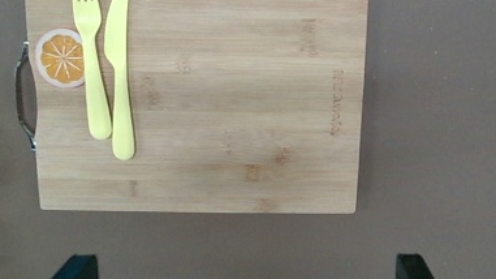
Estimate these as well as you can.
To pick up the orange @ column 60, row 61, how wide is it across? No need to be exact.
Roughly 0.05 metres.

